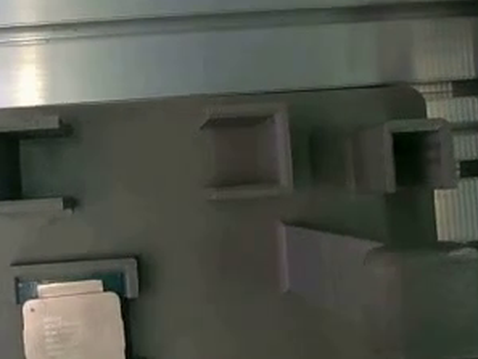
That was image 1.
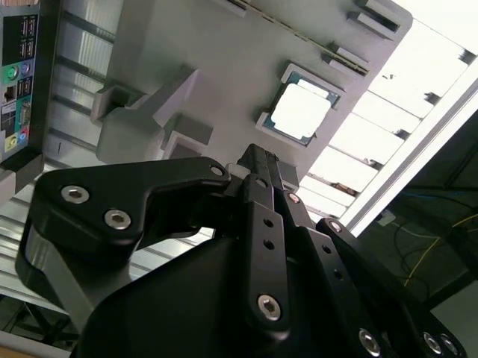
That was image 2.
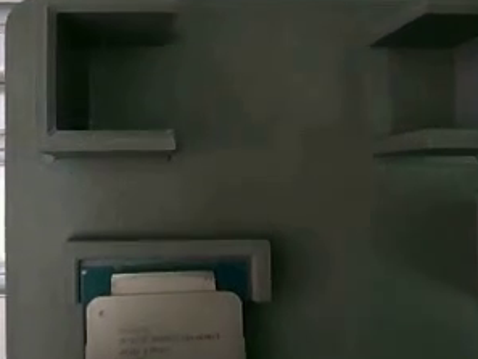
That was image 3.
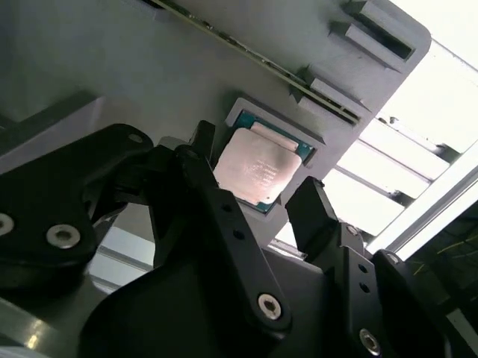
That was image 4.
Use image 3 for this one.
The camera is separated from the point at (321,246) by 7.7 inches.
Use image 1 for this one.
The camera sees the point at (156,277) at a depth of 11.5 inches.
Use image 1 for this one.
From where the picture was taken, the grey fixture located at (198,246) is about 11.6 inches away.
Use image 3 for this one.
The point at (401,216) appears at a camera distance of 7.8 inches.
